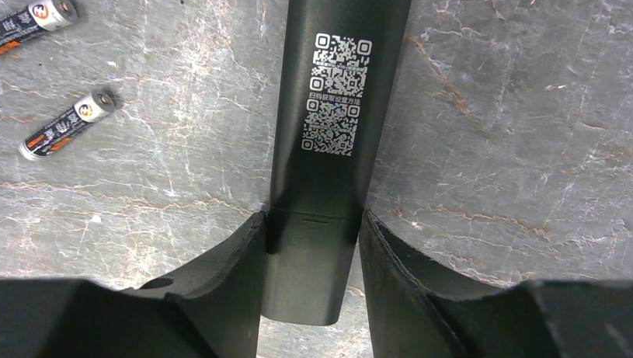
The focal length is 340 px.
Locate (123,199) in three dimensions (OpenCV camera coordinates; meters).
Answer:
(-0.088, 0.009, 0.152)

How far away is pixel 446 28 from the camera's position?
0.395ft

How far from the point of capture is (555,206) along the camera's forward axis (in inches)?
5.82

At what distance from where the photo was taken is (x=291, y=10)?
0.111 metres

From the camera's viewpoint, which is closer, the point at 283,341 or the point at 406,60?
the point at 406,60

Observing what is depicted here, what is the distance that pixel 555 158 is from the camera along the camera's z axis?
0.455 ft

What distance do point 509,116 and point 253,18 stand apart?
0.346ft

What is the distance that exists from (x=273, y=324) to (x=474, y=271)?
10.7 cm

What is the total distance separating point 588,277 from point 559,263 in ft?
0.057

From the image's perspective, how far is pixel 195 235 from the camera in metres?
0.159

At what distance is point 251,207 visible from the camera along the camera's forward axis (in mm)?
152

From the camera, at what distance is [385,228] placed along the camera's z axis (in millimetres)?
117

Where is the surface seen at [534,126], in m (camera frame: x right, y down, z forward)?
(0.088, -0.021, 0.134)

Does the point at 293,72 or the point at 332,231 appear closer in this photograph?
the point at 293,72

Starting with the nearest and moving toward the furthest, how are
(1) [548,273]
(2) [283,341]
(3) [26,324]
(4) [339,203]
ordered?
(3) [26,324], (4) [339,203], (1) [548,273], (2) [283,341]

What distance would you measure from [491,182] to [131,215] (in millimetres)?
162

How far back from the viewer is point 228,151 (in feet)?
0.465

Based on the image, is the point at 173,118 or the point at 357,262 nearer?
the point at 173,118

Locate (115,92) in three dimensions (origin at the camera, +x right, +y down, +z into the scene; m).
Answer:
(-0.080, -0.034, 0.133)

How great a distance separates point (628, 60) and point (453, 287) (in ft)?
0.404

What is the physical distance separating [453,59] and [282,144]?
72mm

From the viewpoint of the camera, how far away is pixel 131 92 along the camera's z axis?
0.133m

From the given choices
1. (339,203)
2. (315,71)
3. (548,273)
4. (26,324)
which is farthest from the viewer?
(548,273)
